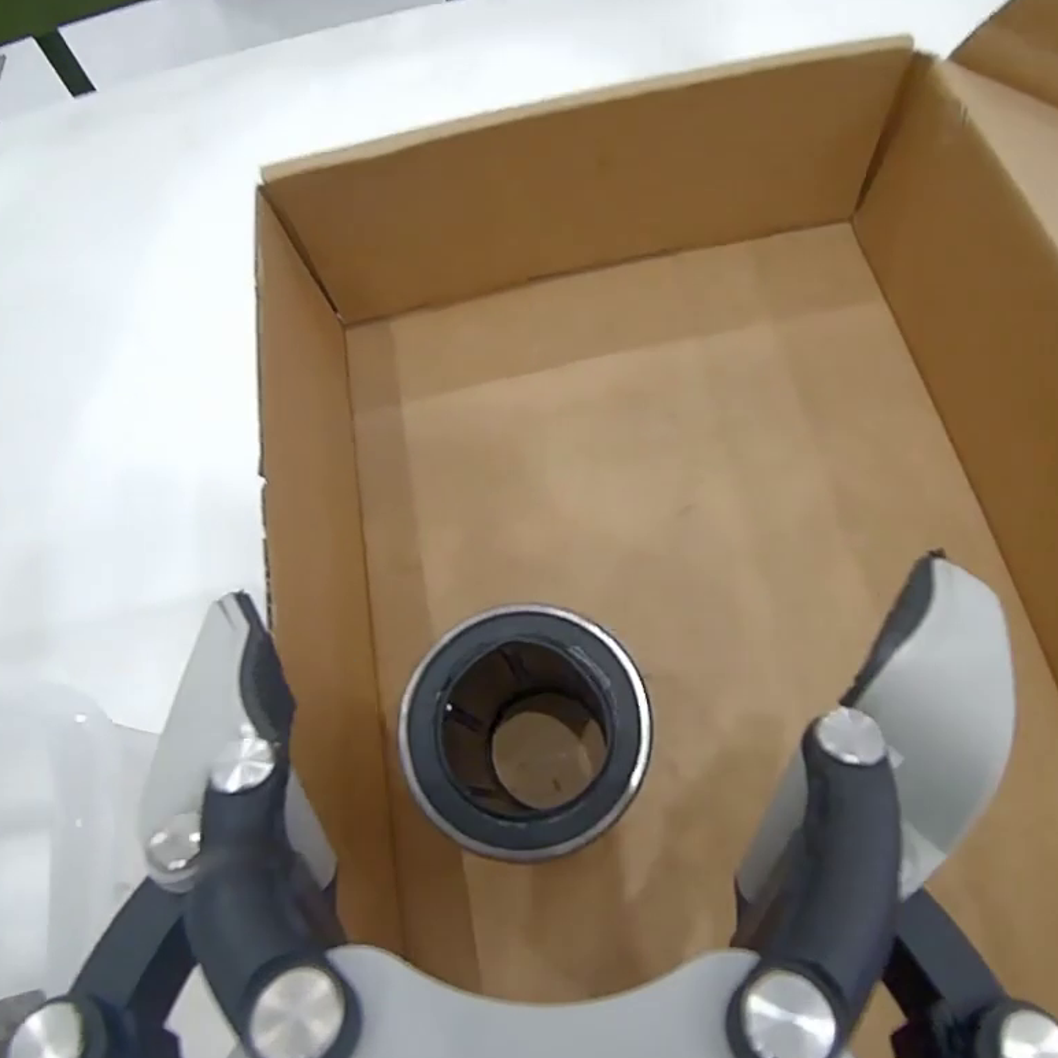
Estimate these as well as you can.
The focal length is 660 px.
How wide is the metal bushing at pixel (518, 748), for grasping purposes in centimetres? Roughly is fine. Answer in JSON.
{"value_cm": 5}
